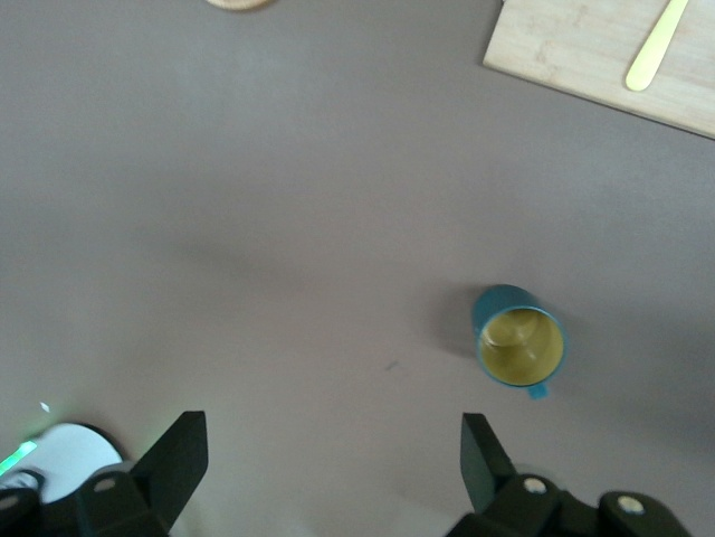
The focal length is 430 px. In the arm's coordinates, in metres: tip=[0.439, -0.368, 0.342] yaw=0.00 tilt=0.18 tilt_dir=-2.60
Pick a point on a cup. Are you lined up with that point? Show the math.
Cup: at (522, 344)
Going straight down, the gripper lands at: (400, 271)
Offset right in the image ≈ 0.137 m
Offset up in the image ≈ -0.079 m
Image right, in the arm's axes = (cos(yaw), sin(yaw)) = (cos(0.00), sin(0.00)) = (1.000, 0.000)
Image up, in the arm's axes = (-sin(yaw), cos(yaw)) = (0.000, 1.000)
Move = offset right × image right + offset up × image up = 0.137 × (1.000, 0.000) + (-0.079) × (0.000, 1.000) = (0.137, -0.079) m
Goal = tip + move = (0.439, -0.368) + (0.137, -0.079) = (0.576, -0.447) m
Length of the move = √(0.137² + (-0.079)²) = 0.158 m
Lined up (within 0.02 m)? 0.158 ≥ 0.02, so no
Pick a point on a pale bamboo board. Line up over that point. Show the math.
Pale bamboo board: at (577, 47)
Going straight down, the gripper lands at: (400, 271)
Offset right in the image ≈ 0.174 m
Offset up in the image ≈ 0.225 m
Image right, in the arm's axes = (cos(yaw), sin(yaw)) = (cos(0.00), sin(0.00)) = (1.000, 0.000)
Image up, in the arm's axes = (-sin(yaw), cos(yaw)) = (0.000, 1.000)
Move = offset right × image right + offset up × image up = 0.174 × (1.000, 0.000) + 0.225 × (0.000, 1.000) = (0.174, 0.225) m
Goal = tip + move = (0.439, -0.368) + (0.174, 0.225) = (0.613, -0.143) m
Length of the move = √(0.174² + 0.225²) = 0.284 m
Lined up already (within 0.02 m)? 0.284 ≥ 0.02, so no
